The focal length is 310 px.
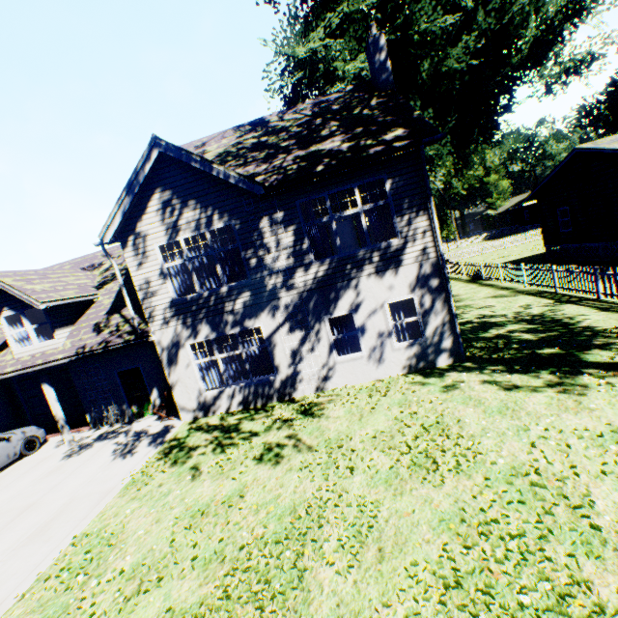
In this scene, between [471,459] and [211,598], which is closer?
[211,598]

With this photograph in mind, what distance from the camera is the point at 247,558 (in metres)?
5.01

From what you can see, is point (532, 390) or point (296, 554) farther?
point (532, 390)

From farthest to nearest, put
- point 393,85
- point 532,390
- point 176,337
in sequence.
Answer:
point 393,85
point 176,337
point 532,390

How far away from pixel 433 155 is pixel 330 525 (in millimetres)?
38842

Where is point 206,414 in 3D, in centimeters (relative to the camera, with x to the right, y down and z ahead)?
(-376, 387, 1131)

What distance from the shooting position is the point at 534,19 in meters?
32.1

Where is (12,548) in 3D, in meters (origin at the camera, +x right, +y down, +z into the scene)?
(-6.61, 5.34, 6.88)

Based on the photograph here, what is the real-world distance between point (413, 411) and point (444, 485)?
2.49 metres

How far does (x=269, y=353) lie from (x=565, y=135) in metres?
88.5

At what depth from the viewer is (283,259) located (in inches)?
397

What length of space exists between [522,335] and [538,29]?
4119 cm

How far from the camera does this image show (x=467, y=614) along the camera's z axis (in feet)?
11.7

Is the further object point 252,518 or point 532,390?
point 532,390

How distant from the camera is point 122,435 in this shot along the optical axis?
11648mm

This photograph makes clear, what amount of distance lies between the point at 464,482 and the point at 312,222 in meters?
7.73

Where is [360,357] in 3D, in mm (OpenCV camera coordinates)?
(1740, 1642, 10406)

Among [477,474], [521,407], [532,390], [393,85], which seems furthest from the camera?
[393,85]

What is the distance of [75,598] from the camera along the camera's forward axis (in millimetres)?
5195

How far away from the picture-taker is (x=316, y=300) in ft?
33.6

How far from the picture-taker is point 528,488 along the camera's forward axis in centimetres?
493

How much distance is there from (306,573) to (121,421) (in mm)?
11523

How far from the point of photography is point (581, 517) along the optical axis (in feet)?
14.0
